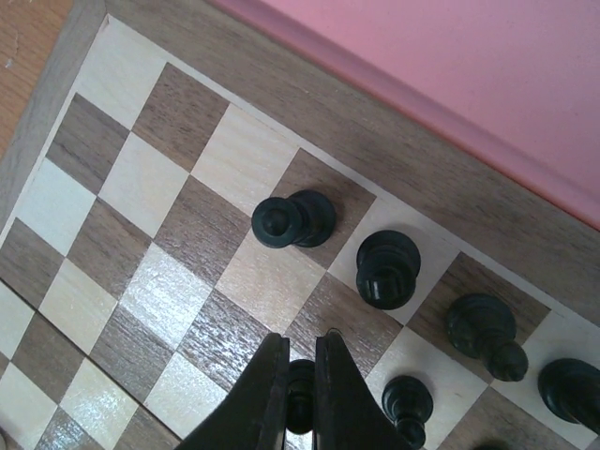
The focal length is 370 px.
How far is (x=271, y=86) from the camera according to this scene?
0.126 metres

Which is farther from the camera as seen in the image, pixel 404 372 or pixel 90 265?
pixel 90 265

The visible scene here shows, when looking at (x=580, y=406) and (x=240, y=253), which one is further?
(x=240, y=253)

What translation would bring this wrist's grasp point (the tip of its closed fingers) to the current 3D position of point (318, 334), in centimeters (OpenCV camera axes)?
(0.5, 0.4, 3.0)

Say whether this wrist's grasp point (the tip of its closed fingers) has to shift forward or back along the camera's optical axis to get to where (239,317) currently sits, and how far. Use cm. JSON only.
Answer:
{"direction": "forward", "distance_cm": 3.7}

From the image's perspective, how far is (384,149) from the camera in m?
0.118

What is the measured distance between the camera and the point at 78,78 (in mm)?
145

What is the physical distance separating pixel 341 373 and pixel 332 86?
0.090 metres

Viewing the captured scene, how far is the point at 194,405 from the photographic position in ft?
0.454

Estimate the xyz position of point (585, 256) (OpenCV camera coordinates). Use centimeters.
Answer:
(8.3, 0.9, 10.5)

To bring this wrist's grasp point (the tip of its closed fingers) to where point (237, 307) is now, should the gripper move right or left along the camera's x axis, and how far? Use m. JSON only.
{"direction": "left", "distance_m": 0.024}

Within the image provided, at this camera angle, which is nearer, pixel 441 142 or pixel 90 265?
pixel 441 142

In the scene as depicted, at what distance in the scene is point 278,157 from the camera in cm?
12.6

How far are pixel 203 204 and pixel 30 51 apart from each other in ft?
0.443

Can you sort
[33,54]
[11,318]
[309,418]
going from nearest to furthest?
[309,418] < [11,318] < [33,54]

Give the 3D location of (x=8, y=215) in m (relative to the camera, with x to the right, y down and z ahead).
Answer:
(-0.126, -0.004, 0.157)

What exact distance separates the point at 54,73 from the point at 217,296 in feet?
0.370

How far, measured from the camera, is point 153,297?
141mm

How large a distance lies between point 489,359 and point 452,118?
0.084m

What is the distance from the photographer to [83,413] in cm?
15.2

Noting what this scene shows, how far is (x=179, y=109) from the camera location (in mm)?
135

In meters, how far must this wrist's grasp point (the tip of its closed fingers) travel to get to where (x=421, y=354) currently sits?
0.044

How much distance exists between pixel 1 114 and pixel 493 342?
0.785ft

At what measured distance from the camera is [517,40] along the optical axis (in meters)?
0.125

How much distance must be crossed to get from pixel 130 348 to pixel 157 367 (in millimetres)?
14

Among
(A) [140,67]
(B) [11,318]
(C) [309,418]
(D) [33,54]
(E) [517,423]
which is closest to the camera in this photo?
(C) [309,418]

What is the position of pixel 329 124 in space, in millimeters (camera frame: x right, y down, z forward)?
(10, -33, 122)
